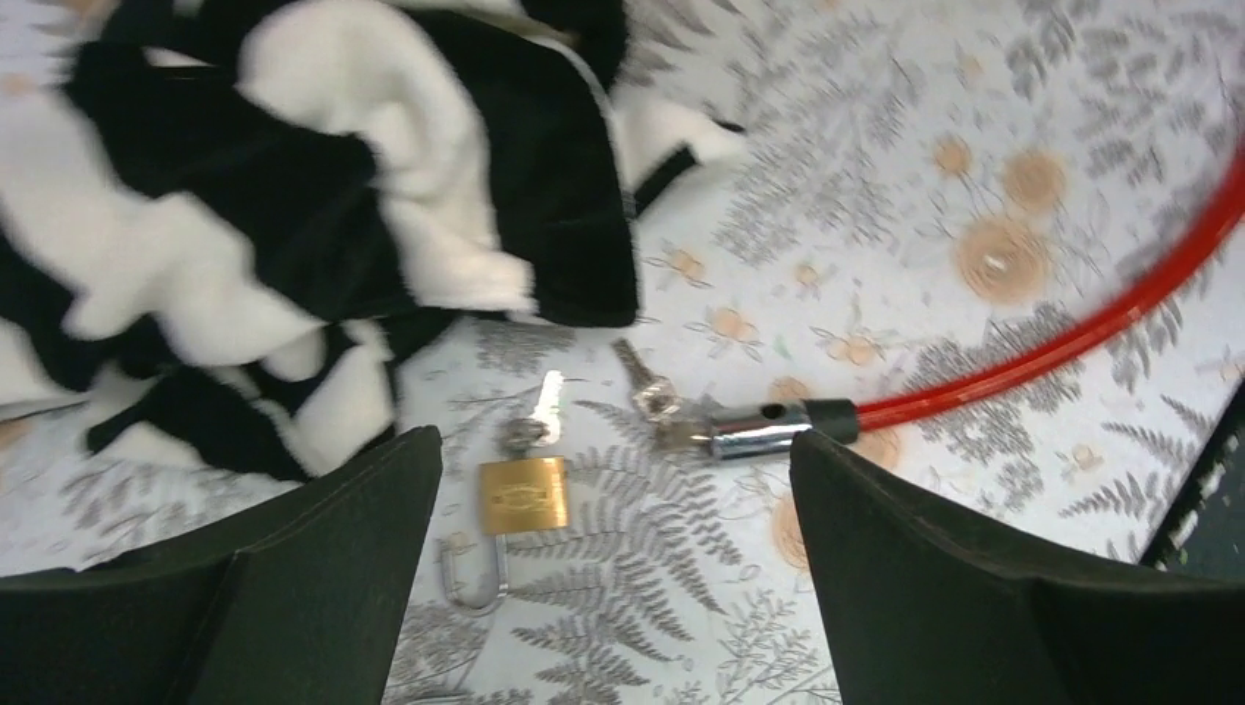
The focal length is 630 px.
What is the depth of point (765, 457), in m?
0.27
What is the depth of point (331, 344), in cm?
26.0
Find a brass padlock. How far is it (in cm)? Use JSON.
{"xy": [524, 505], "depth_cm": 27.1}
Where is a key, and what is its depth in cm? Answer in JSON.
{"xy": [655, 397], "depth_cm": 28.7}
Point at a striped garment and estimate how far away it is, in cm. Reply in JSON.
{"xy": [313, 175], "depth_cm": 21.6}
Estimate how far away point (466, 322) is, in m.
0.30
